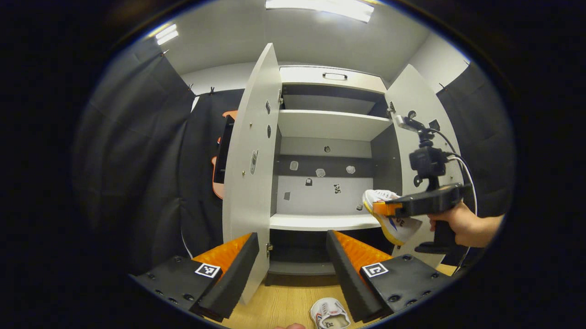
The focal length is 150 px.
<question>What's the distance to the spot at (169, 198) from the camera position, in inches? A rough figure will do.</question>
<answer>Somewhere near 27 in.</answer>
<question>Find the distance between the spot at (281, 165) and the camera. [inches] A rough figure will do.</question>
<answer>Estimated at 30 in.</answer>
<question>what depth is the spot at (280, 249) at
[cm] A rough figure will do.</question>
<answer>61 cm or so.</answer>
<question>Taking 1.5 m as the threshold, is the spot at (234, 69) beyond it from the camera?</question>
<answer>Yes.</answer>
